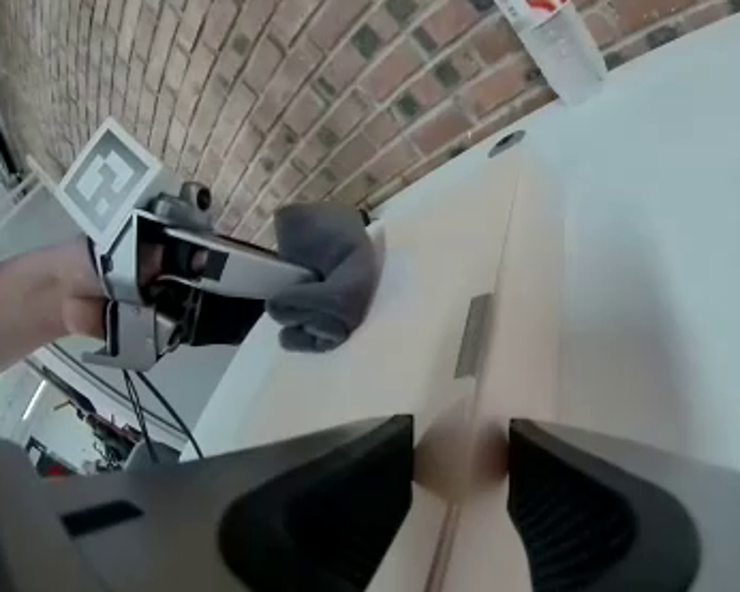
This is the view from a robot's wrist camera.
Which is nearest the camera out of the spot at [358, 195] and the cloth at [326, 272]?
The cloth at [326, 272].
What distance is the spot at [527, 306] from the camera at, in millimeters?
130mm.
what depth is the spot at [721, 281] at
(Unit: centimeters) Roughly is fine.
9cm.
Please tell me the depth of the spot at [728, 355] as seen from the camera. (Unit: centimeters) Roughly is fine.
8cm.
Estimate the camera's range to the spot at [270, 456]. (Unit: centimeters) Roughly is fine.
8cm.
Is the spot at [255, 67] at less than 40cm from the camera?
No.
